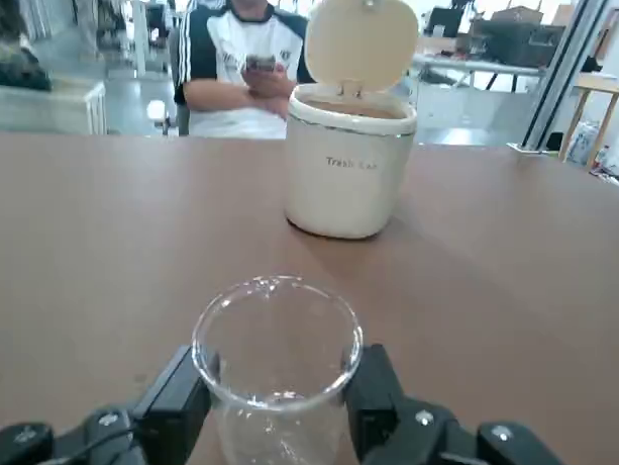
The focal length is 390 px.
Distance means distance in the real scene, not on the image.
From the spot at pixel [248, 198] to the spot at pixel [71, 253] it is 8 inches.
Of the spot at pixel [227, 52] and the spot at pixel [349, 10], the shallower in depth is the spot at pixel [349, 10].
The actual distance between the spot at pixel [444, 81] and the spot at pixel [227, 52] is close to 116 inches.
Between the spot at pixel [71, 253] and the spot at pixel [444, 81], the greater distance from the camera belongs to the spot at pixel [444, 81].
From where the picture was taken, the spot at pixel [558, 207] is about 23 inches away.
